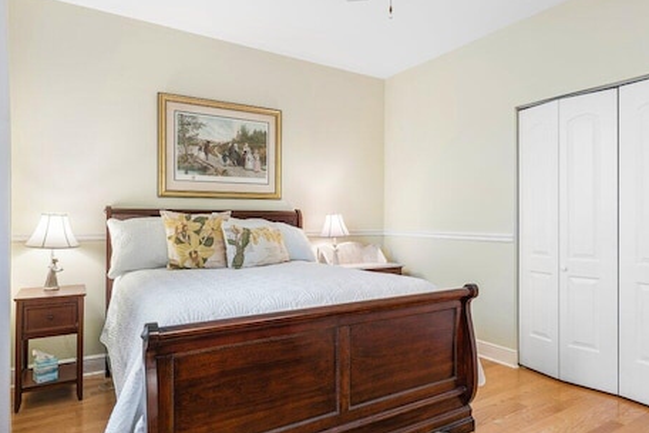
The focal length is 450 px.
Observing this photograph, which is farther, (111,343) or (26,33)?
(26,33)

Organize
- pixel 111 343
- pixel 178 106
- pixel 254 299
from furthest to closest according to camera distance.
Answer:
1. pixel 178 106
2. pixel 111 343
3. pixel 254 299

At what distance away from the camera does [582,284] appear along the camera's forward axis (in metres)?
3.06

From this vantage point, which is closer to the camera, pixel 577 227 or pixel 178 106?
pixel 577 227

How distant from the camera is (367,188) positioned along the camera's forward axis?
4966 millimetres

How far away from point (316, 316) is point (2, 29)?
1.97 meters

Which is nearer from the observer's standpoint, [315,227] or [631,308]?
[631,308]

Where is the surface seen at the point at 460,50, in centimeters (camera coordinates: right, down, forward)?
(126, -153, 407)

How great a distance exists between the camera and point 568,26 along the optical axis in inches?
124

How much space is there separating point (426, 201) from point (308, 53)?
1.83 metres

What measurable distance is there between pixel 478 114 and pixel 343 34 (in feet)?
4.46

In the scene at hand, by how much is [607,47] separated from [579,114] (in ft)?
1.51

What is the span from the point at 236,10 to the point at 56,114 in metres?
1.53

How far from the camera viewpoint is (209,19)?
3.69 m

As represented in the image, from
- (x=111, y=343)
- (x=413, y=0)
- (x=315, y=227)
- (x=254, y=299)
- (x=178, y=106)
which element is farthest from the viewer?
(x=315, y=227)

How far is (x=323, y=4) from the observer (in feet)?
11.1

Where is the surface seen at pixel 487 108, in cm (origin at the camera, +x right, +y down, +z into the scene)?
(141, -93, 379)

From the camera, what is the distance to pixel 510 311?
358 centimetres

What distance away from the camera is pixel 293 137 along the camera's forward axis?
4493 millimetres

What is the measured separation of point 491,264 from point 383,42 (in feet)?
7.16

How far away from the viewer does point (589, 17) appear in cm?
300

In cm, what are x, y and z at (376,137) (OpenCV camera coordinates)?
(59, -89, 504)

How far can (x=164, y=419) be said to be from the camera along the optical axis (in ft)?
5.70
